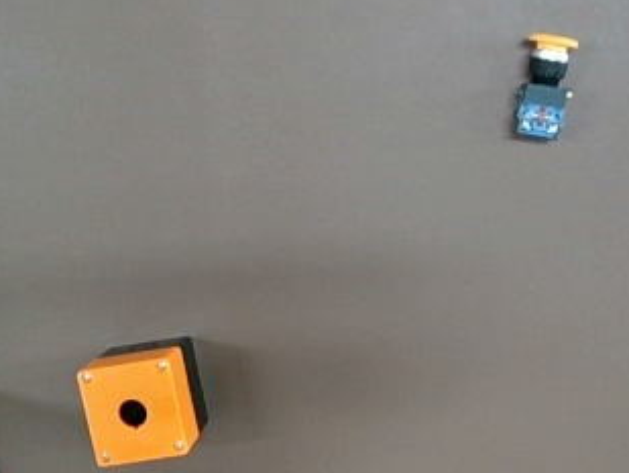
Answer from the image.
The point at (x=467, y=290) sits 0.631 metres from the camera.
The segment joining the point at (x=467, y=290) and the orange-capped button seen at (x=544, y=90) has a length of 0.171 metres.
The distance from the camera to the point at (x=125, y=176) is 0.655 metres.
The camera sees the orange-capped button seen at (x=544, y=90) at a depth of 0.574 metres.
